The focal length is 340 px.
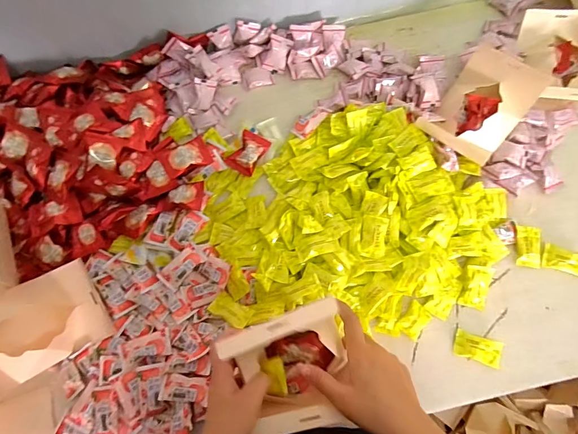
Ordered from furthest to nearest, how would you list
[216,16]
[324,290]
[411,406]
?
[216,16], [324,290], [411,406]

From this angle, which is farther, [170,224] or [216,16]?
[216,16]

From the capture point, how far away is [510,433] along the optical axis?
91.5 cm

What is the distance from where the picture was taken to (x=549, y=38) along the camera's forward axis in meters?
0.624

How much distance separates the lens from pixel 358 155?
564 millimetres

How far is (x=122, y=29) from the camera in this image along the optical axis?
0.637 m

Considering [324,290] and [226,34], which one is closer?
[324,290]

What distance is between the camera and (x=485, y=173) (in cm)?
56.9

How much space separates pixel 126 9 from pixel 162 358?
2.032ft

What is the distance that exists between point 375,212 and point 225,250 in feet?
0.805

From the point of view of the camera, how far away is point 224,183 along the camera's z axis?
594 mm

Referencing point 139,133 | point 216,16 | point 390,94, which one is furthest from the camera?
point 216,16

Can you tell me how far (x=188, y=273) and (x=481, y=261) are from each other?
0.459 meters

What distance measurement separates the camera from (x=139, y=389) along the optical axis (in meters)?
0.485

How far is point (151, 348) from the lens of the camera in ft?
1.651

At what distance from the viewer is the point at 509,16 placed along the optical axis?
666mm

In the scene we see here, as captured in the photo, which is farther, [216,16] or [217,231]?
[216,16]

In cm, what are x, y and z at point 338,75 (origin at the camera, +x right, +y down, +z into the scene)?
(9.4, -26.8, 64.8)

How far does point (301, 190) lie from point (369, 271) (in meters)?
0.170

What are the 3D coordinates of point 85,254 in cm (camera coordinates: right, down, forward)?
(-32.3, 6.0, 54.4)

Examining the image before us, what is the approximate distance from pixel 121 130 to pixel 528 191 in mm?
673

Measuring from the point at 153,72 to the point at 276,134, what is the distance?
0.261 meters

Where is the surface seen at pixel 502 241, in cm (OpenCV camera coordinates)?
(33.8, 3.9, 54.3)
